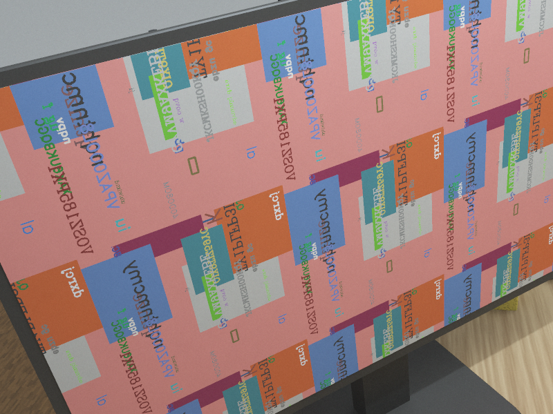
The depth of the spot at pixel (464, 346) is 0.66 m.
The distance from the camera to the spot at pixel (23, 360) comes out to 2.20 m.
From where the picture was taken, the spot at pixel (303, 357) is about 0.48 m away.
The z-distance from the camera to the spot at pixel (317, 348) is 0.49 m.
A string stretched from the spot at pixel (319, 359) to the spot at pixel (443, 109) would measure 0.24 m.
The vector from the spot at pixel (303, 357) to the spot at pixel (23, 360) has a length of 2.06 m.
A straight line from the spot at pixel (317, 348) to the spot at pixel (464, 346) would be 0.26 m long.
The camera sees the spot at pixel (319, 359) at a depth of 0.49 m.
